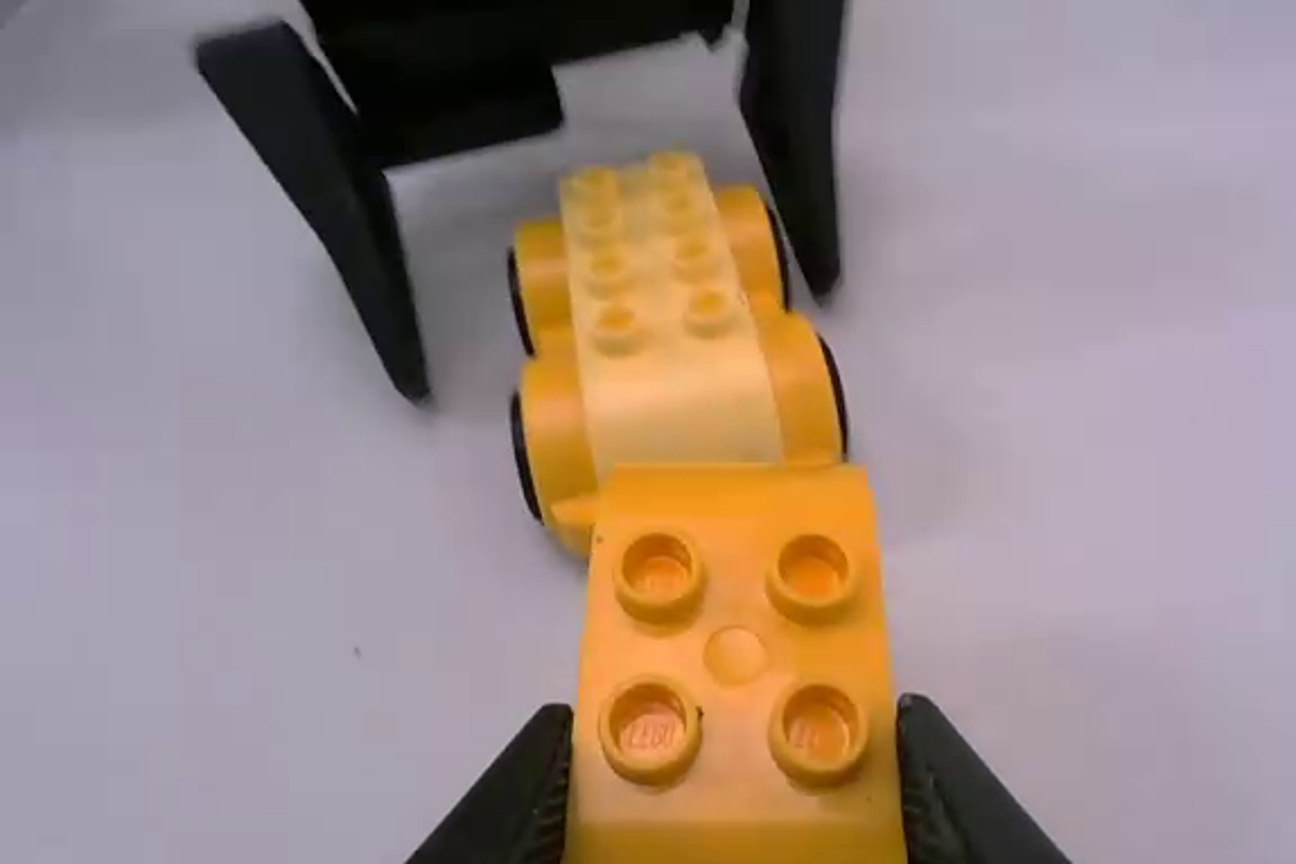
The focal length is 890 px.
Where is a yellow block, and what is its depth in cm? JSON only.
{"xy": [734, 824], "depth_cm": 8.1}
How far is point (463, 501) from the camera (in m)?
0.184
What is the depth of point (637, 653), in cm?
9.1
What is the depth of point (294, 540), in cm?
18.1
